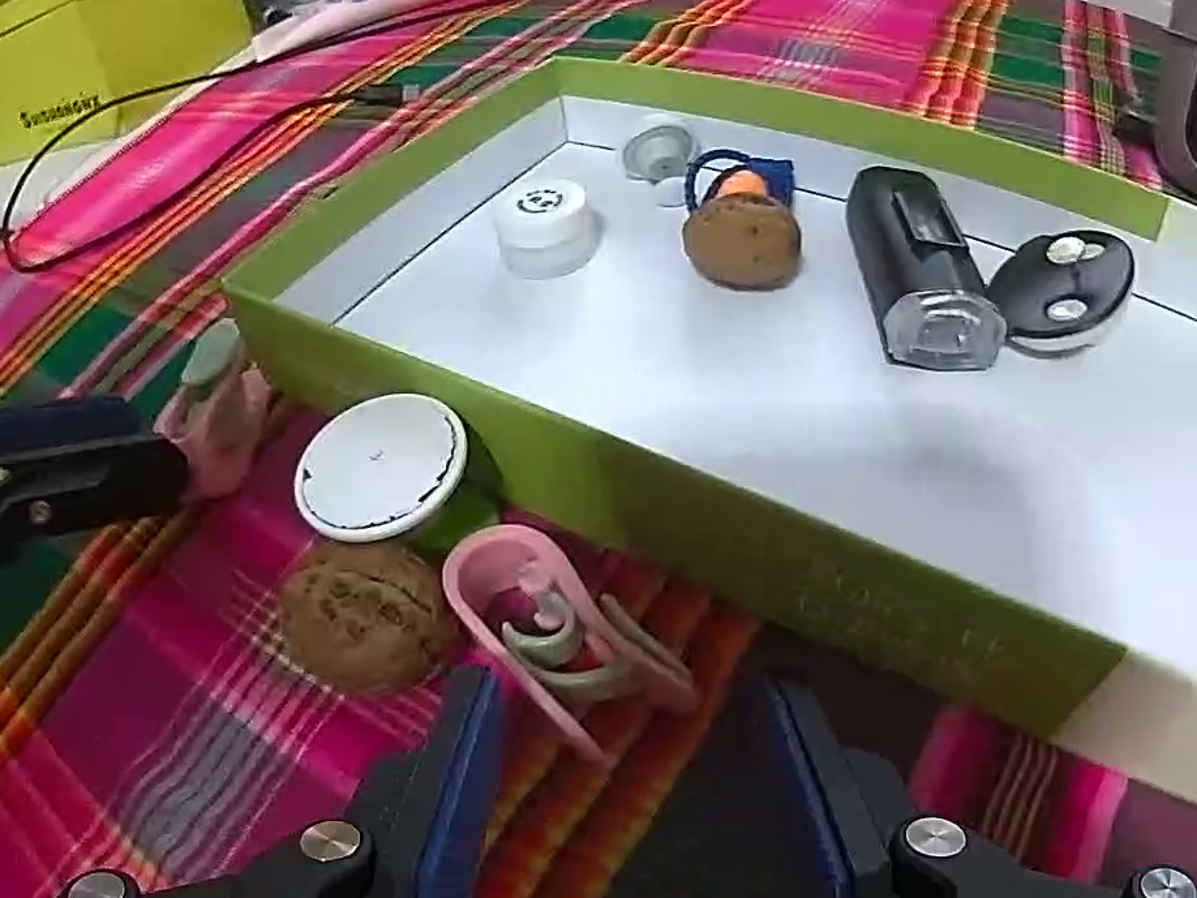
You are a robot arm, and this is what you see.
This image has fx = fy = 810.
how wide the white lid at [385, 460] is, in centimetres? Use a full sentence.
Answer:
Side to side, the width of the white lid at [385, 460] is about 3.4 cm.
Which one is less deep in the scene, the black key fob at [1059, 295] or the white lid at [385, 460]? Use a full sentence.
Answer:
From the camera's viewpoint, the closer of the black key fob at [1059, 295] and the white lid at [385, 460] is the white lid.
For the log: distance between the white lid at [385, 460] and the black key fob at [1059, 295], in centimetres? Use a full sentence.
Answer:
The actual distance between the white lid at [385, 460] and the black key fob at [1059, 295] is close to 15.7 cm.
